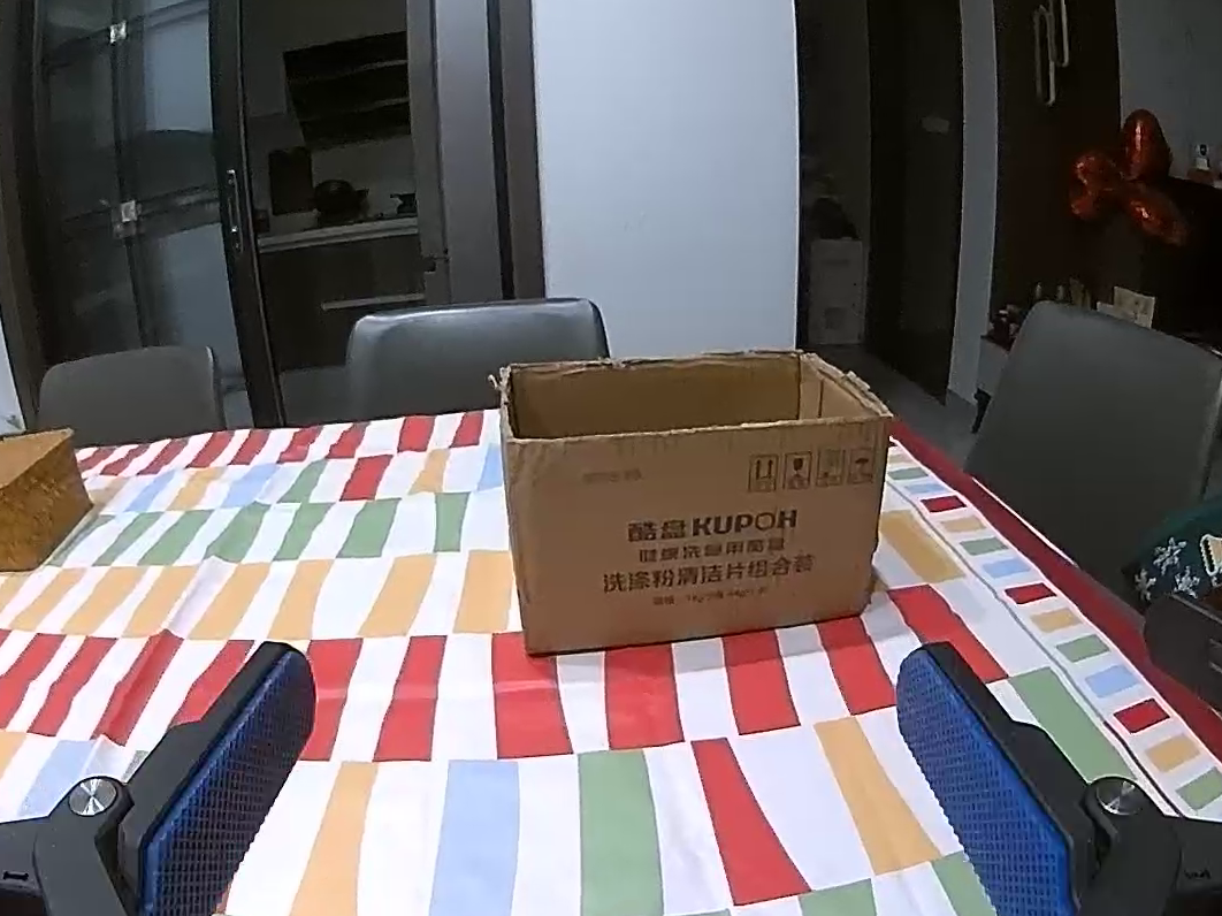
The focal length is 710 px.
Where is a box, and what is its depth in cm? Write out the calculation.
Pixel: (712, 491)
Endpoints: (508, 510), (882, 490)
Apparent size = √((882 - 508)² + (510 - 490)²) = 375 px
Physical size ≈ 22.7 cm
Distance from the camera = focal length · physical size / apparent size = 710 · 22.7 / 375 = 43.0 cm
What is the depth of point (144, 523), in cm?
62.2
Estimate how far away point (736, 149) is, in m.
1.48
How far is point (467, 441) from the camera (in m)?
0.78
